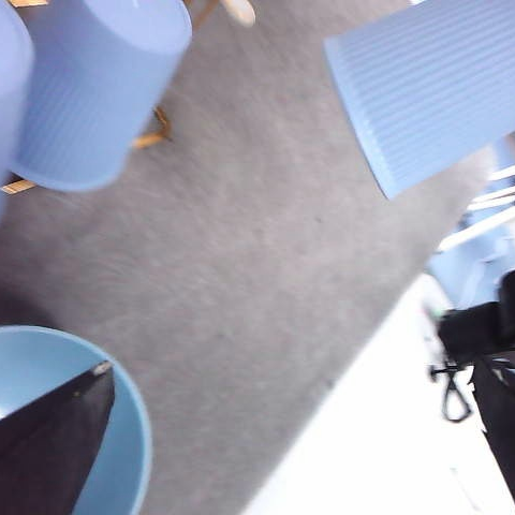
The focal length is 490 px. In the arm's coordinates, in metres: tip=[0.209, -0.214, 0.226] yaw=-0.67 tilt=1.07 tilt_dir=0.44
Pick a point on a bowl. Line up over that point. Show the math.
Bowl: at (130, 439)
Going straight down, the gripper lands at: (44, 472)
Gap right in the image ≈ 0.024 m
Gap up in the image ≈ 0.013 m
Image right, in the arm's axes = (cos(yaw), sin(yaw)) = (cos(-0.67), sin(-0.67)) = (0.784, -0.621)
Image up, in the arm's axes = (-sin(yaw), cos(yaw)) = (0.621, 0.784)
Move = gap right × image right + gap up × image up = 0.024 × (0.784, -0.621) + 0.013 × (0.621, 0.784) = (0.027, -0.005) m
Goal = tip + move = (0.209, -0.214) + (0.027, -0.005) = (0.236, -0.219) m
Length of the move = √(0.027² + (-0.005)²) = 0.027 m
Lined up to begin with (within 0.02 m)? 0.027 ≥ 0.02, so no
